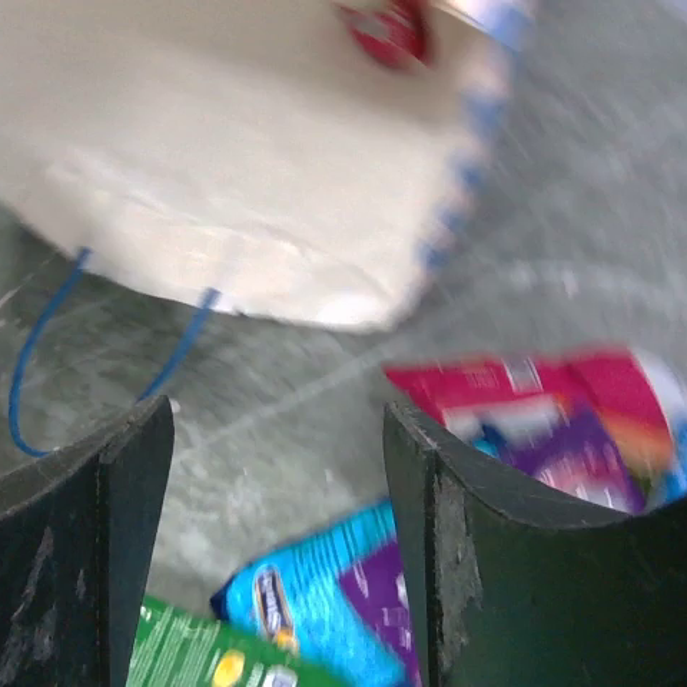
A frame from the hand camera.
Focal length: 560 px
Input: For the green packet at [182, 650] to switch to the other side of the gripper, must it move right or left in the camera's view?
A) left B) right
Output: B)
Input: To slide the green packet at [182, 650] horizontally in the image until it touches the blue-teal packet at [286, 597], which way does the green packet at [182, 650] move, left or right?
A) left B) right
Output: B)
